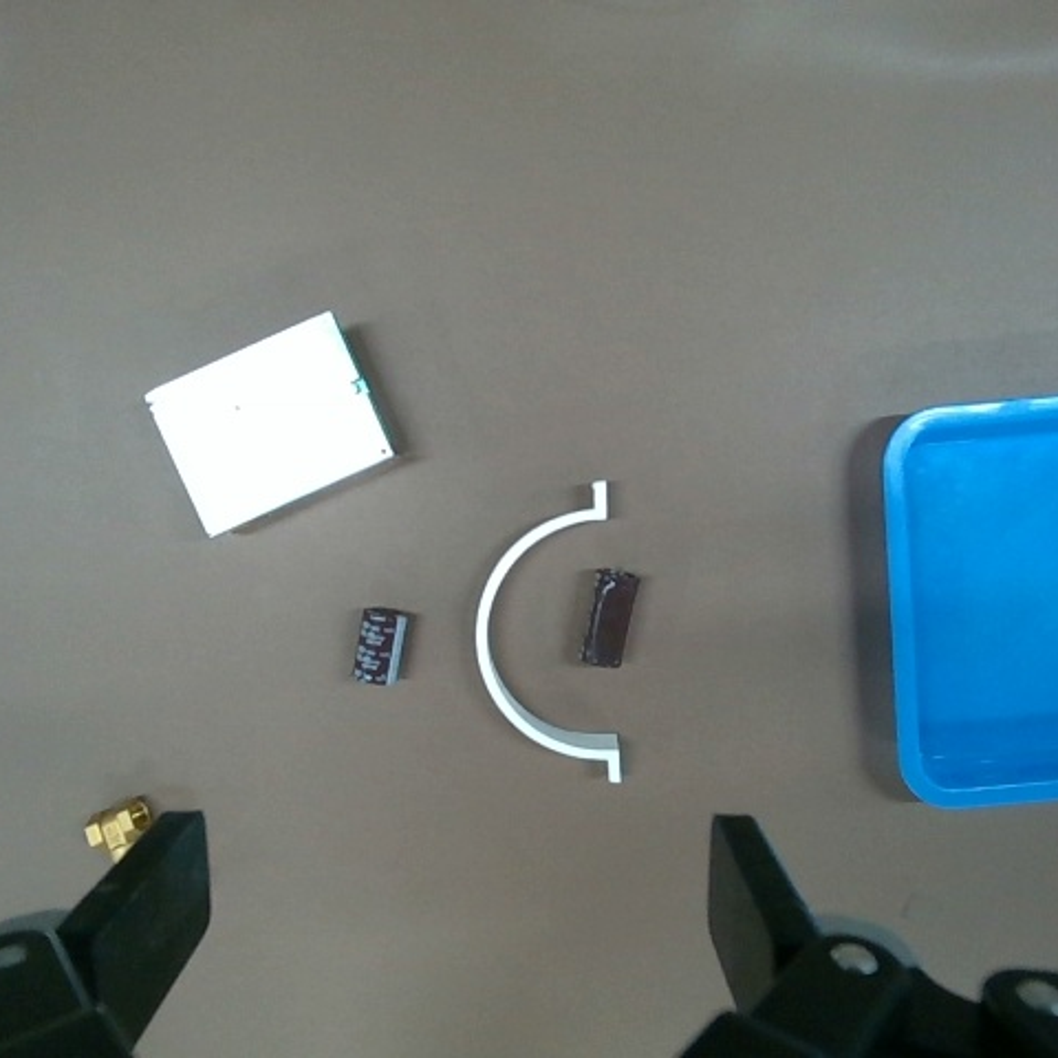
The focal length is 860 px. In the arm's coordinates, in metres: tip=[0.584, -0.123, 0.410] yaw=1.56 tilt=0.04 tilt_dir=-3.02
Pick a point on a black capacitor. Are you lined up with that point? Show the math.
Black capacitor: pixel (384, 644)
Spot straight below the gripper: (501, 601)
Offset right in the image ≈ -0.077 m
Offset up in the image ≈ -0.023 m
Image right, in the arm's axes = (cos(yaw), sin(yaw)) = (cos(1.56), sin(1.56)) = (0.011, 1.000)
Image up, in the arm's axes = (-sin(yaw), cos(yaw)) = (-1.000, 0.011)
Move = offset right × image right + offset up × image up = -0.077 × (0.011, 1.000) + (-0.023) × (-1.000, 0.011) = (0.022, -0.077) m
New position = tip + move = (0.584, -0.123) + (0.022, -0.077) = (0.606, -0.200) m
Length of the move = √(0.022² + (-0.077)²) = 0.080 m
Lined up (within 0.02 m)? 0.080 ≥ 0.02, so no
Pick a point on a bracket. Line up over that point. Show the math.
Bracket: pixel (486, 638)
Spot straight below the gripper: (501, 601)
Offset right in the image ≈ -0.010 m
Offset up in the image ≈ -0.020 m
Image right, in the arm's axes = (cos(yaw), sin(yaw)) = (cos(1.56), sin(1.56)) = (0.011, 1.000)
Image up, in the arm's axes = (-sin(yaw), cos(yaw)) = (-1.000, 0.011)
Move = offset right × image right + offset up × image up = -0.010 × (0.011, 1.000) + (-0.020) × (-1.000, 0.011) = (0.020, -0.010) m
New position = tip + move = (0.584, -0.123) + (0.020, -0.010) = (0.604, -0.133) m
Length of the move = √(0.020² + (-0.010)²) = 0.022 m
Lined up before moving (within 0.02 m)? 0.022 ≥ 0.02, so no
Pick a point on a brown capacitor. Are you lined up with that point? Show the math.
Brown capacitor: pixel (607, 618)
Spot straight below the gripper: (501, 601)
Offset right in the image ≈ 0.069 m
Offset up in the image ≈ -0.009 m
Image right, in the arm's axes = (cos(yaw), sin(yaw)) = (cos(1.56), sin(1.56)) = (0.011, 1.000)
Image up, in the arm's axes = (-sin(yaw), cos(yaw)) = (-1.000, 0.011)
Move = offset right × image right + offset up × image up = 0.069 × (0.011, 1.000) + (-0.009) × (-1.000, 0.011) = (0.010, 0.069) m
New position = tip + move = (0.584, -0.123) + (0.010, 0.069) = (0.594, -0.054) m
Length of the move = √(0.010² + 0.069²) = 0.070 m
Lined up (within 0.02 m)? 0.070 ≥ 0.02, so no
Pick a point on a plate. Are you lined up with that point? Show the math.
Plate: pixel (272, 422)
Spot straight below the gripper: (501, 601)
Offset right in the image ≈ -0.140 m
Offset up in the image ≈ 0.121 m
Image right, in the arm's axes = (cos(yaw), sin(yaw)) = (cos(1.56), sin(1.56)) = (0.011, 1.000)
Image up, in the arm's axes = (-sin(yaw), cos(yaw)) = (-1.000, 0.011)
Move = offset right × image right + offset up × image up = -0.140 × (0.011, 1.000) + 0.121 × (-1.000, 0.011) = (-0.123, -0.139) m
New position = tip + move = (0.584, -0.123) + (-0.123, -0.139) = (0.461, -0.262) m
Length of the move = √((-0.123)² + (-0.139)²) = 0.186 m
Lined up (within 0.02 m)? 0.186 ≥ 0.02, so no
